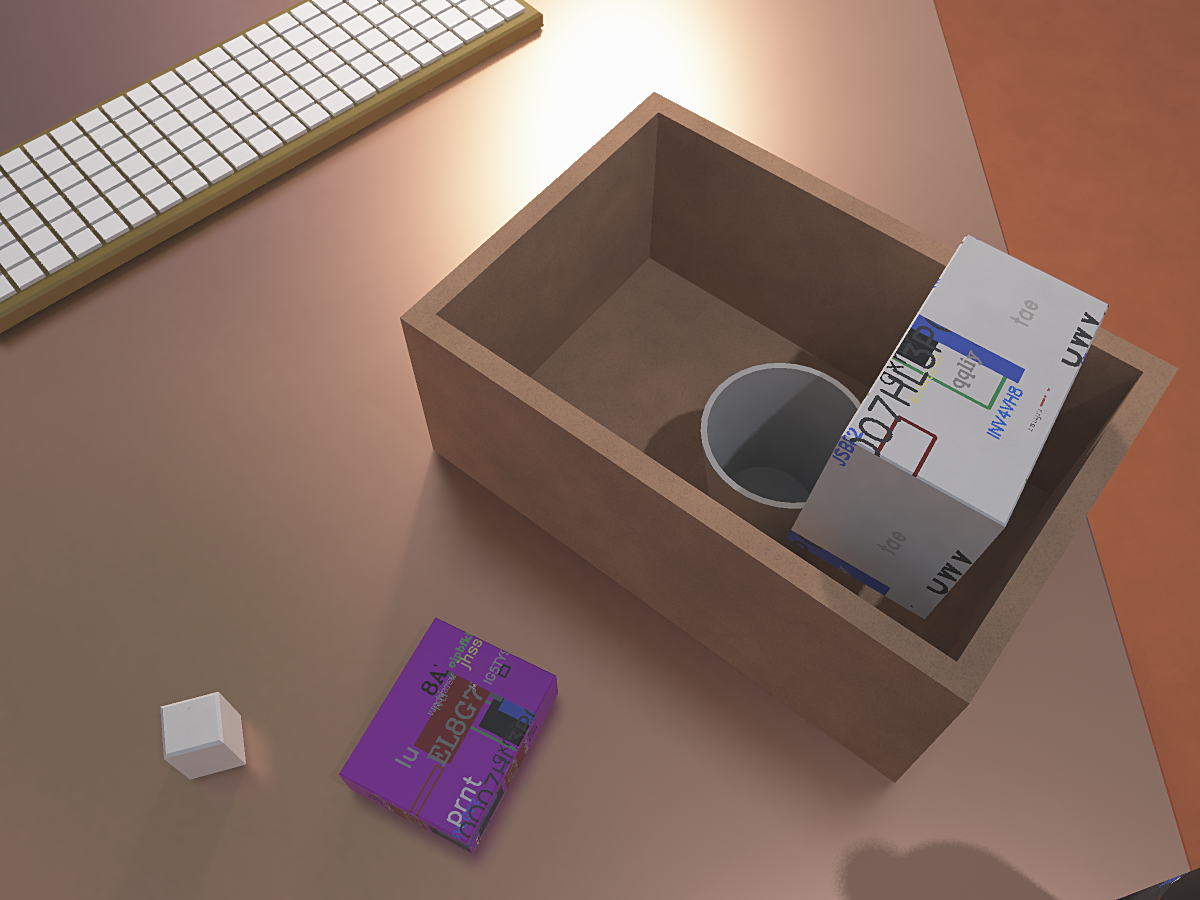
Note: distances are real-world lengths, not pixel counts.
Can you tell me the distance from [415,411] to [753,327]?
8.21 inches

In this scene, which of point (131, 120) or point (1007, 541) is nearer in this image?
point (1007, 541)

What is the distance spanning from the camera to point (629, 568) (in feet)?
1.77

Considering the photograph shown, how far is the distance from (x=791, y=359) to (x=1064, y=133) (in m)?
1.23

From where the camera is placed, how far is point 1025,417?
1.385 ft

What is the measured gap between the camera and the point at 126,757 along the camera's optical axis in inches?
20.34

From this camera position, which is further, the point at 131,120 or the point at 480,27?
the point at 480,27

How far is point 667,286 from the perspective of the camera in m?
0.67

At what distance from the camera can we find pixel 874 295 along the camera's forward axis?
56.8cm

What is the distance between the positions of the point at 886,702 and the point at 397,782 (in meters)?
0.22

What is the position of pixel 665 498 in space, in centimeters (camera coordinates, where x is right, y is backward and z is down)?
(2.8, -45.5, 2.1)

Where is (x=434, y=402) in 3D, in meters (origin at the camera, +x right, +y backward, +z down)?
(-0.086, -0.553, -0.025)

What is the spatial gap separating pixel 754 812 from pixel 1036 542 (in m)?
0.18

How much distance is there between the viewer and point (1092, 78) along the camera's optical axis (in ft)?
5.55

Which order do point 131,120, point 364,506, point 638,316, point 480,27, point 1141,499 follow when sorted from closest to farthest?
point 364,506 → point 638,316 → point 131,120 → point 480,27 → point 1141,499

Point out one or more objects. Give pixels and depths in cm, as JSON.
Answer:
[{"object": "box", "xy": [950, 428], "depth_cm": 41.5}, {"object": "cup", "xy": [772, 441], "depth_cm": 57.7}]

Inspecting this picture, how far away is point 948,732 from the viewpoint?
524mm

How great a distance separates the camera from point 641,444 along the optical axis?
1.987 ft
